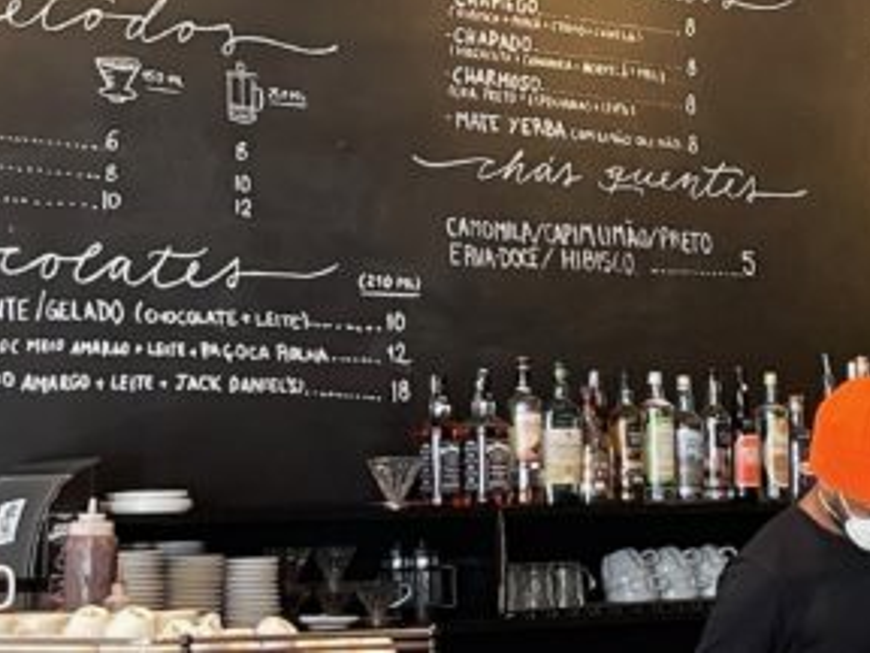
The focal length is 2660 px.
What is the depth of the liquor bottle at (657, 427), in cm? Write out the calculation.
Edge pixels: (660, 372), (660, 501)
Actual size ~ 26.1 cm
Apparent size = 501 - 372 = 129 px
Depth = focal length * actual size / apparent size = 2660 * 26.1 / 129 = 538.2 cm
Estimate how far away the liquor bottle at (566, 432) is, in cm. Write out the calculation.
Edge pixels: (563, 363), (563, 501)
Actual size ~ 26.9 cm
Apparent size = 501 - 363 = 138 px
Depth = focal length * actual size / apparent size = 2660 * 26.9 / 138 = 518.5 cm
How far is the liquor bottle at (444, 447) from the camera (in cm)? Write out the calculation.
Edge pixels: (442, 377), (438, 505)
Actual size ~ 24.4 cm
Apparent size = sqrt((442 - 438)**2 + (505 - 377)**2) = 128 px
Depth = focal length * actual size / apparent size = 2660 * 24.4 / 128 = 507.1 cm
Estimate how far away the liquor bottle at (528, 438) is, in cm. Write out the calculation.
Edge pixels: (524, 355), (529, 502)
Actual size ~ 28.6 cm
Apparent size = sqrt((529 - 524)**2 + (502 - 355)**2) = 147 px
Depth = focal length * actual size / apparent size = 2660 * 28.6 / 147 = 517.5 cm
